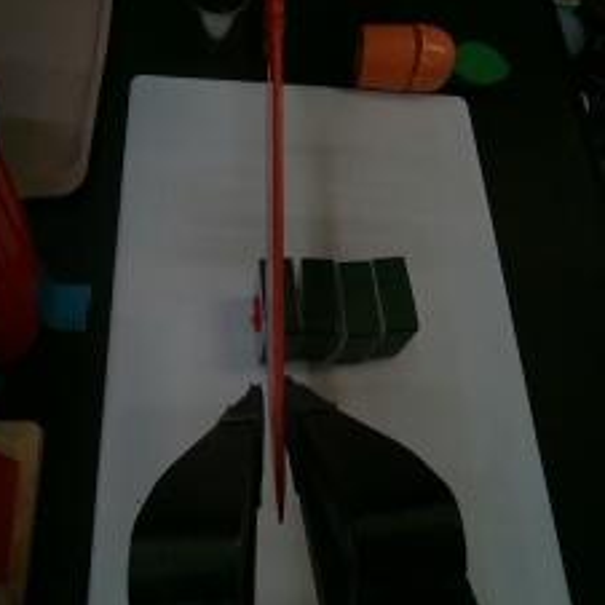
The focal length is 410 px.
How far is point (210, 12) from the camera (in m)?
0.35
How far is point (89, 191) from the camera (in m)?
0.29
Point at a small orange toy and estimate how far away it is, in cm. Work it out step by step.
Location: (402, 52)
Endpoints: (357, 58), (453, 58)
Size in pixels = 453 - 357 = 96 px
True size ≈ 7.6 cm
Distance from the camera = focal length × true size / size in pixels = 410 × 7.6 / 96 = 32.5 cm
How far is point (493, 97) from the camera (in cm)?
34.5
